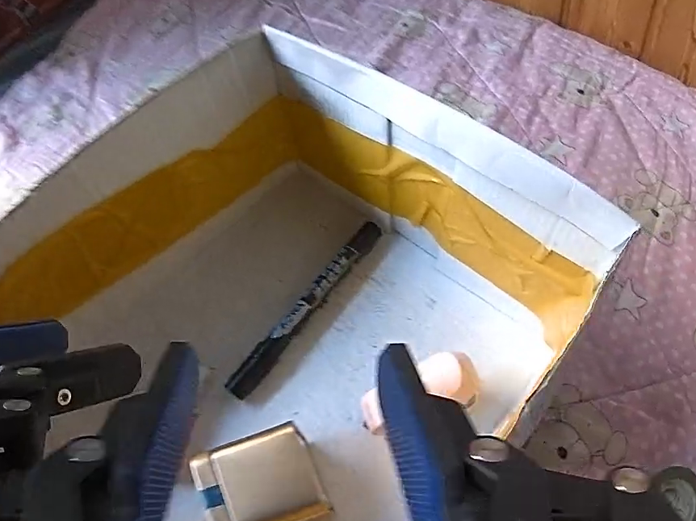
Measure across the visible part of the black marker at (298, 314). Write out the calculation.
True span ~ 13.6 cm
Edge pixels: (233, 393), (375, 223)
Apparent span = sqrt((375 - 233)**2 + (393 - 223)**2) = 222 px
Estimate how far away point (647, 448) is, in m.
0.200
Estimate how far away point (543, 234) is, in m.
0.200
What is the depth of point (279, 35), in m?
0.259
